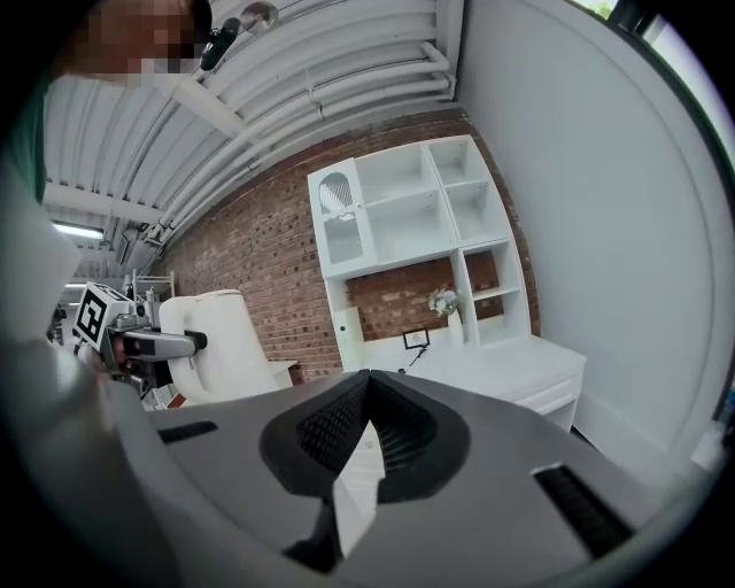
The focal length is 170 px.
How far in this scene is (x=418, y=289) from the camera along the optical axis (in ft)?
3.734

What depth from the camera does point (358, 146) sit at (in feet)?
4.106

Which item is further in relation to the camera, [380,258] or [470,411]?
[380,258]

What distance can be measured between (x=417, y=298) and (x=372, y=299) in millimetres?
306

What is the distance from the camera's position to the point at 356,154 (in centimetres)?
125.4

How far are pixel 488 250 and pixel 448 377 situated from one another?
0.887m

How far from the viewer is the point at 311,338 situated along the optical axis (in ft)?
4.303

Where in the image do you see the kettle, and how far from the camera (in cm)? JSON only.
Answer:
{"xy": [217, 333], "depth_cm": 21.7}

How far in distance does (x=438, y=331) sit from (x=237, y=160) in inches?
89.17

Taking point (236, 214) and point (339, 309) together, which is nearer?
point (339, 309)

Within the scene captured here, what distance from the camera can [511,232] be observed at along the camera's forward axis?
726 mm

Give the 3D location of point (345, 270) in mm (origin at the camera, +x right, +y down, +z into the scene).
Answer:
(-123, -92, 892)

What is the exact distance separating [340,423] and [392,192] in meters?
1.275

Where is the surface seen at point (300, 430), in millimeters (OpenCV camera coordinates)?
(-23, 47, 46)

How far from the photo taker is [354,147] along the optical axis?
1260 millimetres

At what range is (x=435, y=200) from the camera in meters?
0.899

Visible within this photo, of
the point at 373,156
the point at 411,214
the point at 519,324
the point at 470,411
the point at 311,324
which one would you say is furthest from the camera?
the point at 311,324

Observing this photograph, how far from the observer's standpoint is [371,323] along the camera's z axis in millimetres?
1207
